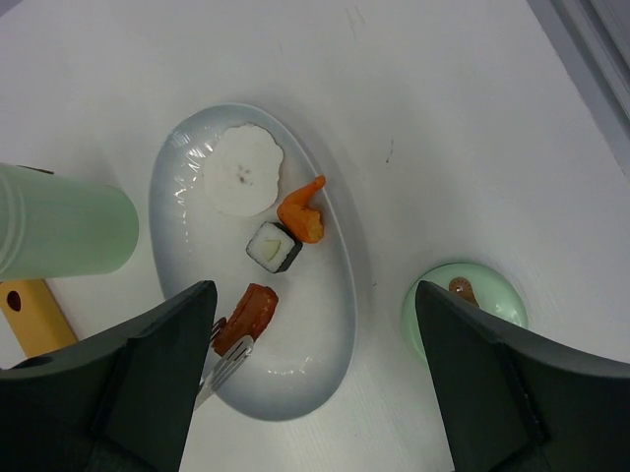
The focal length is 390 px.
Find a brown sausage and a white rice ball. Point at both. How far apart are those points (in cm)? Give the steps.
Brown sausage: at (248, 315), depth ~ 33.9 cm
White rice ball: at (242, 169), depth ~ 39.0 cm
Offset across the image ~ 13.8 cm
Depth offset = 39.0 - 33.9 = 5.1 cm
Total distance = sqrt(offset across the image**2 + depth offset**2) = sqrt(13.8**2 + 5.1**2) = 14.7 cm
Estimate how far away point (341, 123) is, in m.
0.392
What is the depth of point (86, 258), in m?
0.385
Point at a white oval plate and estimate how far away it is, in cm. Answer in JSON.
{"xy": [315, 344], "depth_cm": 38.1}
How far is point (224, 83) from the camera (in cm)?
42.4
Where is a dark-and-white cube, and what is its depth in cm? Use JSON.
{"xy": [274, 246], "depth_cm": 37.3}
